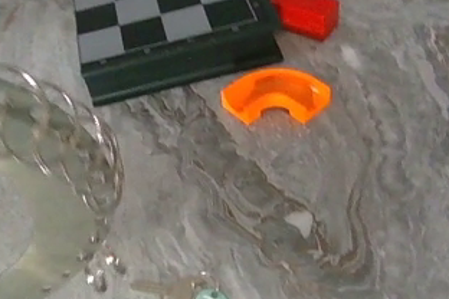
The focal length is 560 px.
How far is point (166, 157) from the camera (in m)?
0.47
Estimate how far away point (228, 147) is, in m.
0.46
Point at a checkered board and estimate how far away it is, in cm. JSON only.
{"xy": [171, 2], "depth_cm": 53.3}
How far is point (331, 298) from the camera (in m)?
0.36
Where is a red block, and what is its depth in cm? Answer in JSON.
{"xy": [310, 13], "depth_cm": 50.7}
